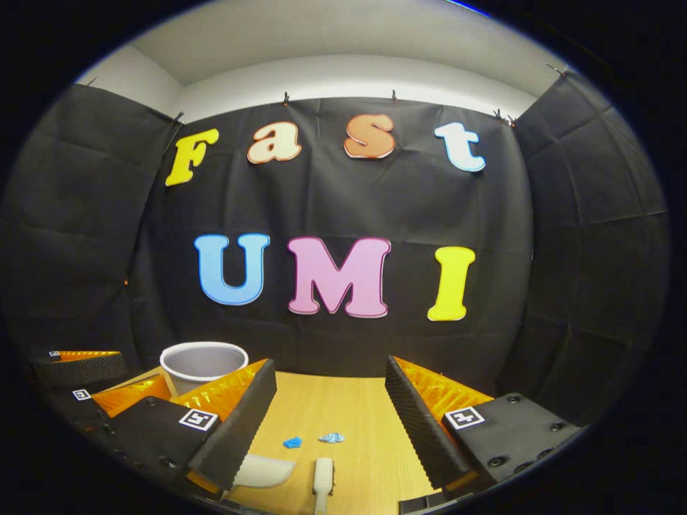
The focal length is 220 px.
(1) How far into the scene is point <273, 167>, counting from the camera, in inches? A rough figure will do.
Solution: Roughly 22 in from the viewpoint.
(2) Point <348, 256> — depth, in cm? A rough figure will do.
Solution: It's about 56 cm away.
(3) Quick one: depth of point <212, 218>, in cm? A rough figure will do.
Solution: Close to 57 cm.
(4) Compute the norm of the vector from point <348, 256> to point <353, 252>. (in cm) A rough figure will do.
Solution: Looks like 2 cm.
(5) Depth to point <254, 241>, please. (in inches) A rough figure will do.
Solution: Looks like 23 in.
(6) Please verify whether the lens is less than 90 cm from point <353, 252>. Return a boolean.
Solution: True
